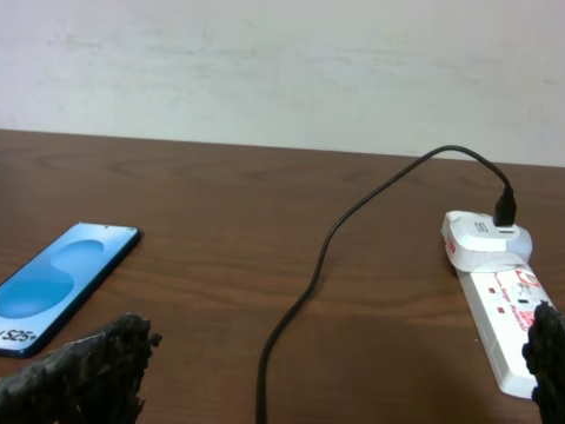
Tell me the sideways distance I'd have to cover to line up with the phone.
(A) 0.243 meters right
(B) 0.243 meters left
B
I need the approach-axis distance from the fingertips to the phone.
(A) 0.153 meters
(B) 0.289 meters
A
